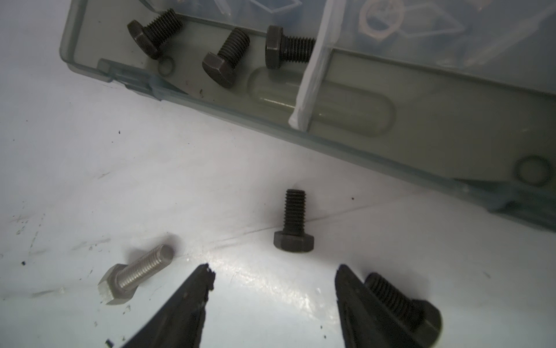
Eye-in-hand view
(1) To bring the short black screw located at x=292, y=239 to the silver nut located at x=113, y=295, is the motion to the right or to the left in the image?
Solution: left
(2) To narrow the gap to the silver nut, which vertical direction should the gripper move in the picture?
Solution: down
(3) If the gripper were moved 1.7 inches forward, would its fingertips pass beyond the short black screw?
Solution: yes
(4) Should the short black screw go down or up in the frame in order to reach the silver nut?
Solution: down
